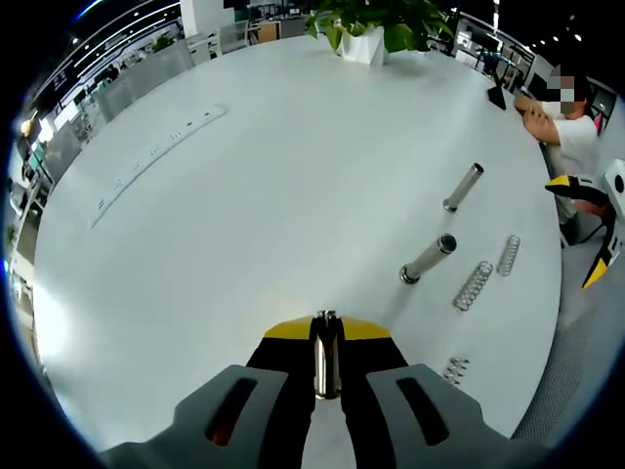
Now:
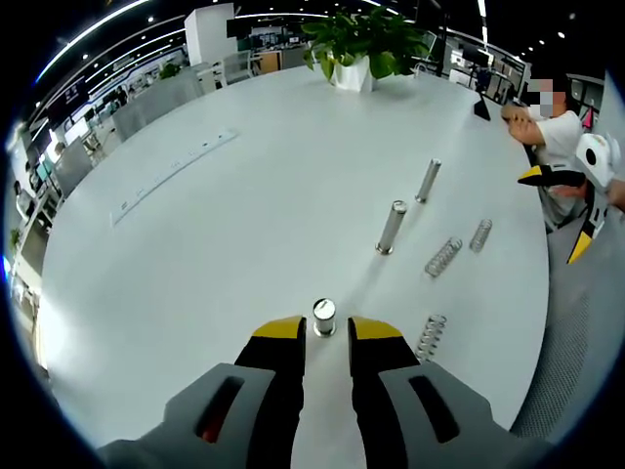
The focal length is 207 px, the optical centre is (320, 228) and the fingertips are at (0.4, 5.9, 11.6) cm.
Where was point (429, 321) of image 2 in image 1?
[453, 360]
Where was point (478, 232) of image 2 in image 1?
[506, 251]
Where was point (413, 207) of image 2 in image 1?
[440, 218]
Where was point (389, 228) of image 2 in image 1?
[424, 261]
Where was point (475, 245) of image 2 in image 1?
[502, 268]
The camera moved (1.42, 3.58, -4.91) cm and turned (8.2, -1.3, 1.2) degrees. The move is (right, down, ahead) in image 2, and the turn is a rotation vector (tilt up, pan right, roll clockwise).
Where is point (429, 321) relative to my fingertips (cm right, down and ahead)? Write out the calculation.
Match in image 1: (453, 360)
Lens distortion: too large to triangulate
Estimated depth ≈ 14.3 cm
Right of the camera ≈ 9.0 cm
Down from the camera ≈ 7.8 cm
From the fingertips = (right, down, depth) − fingertips = (9.0, 7.8, 14.3) − (0.4, 5.9, 11.6) = (8.6, 1.9, 2.7) cm
Between the fingers? no
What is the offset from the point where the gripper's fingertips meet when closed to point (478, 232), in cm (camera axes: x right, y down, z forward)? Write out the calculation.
Match in image 1: (506, 251)
Lens distortion: too large to triangulate
Estimated depth ≈ 18.7 cm
Right of the camera ≈ 18.0 cm
Down from the camera ≈ 0.4 cm
From the fingertips = (right, down, depth) − fingertips = (18.0, 0.4, 18.7) − (0.4, 5.9, 11.6) = (17.6, -5.5, 7.1) cm
Between the fingers? no
